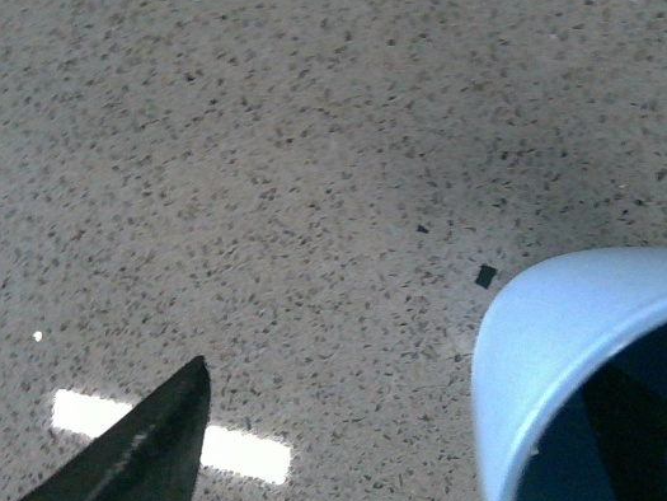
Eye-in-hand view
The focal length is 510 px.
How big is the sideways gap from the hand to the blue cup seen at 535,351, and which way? 22 millimeters to the right.
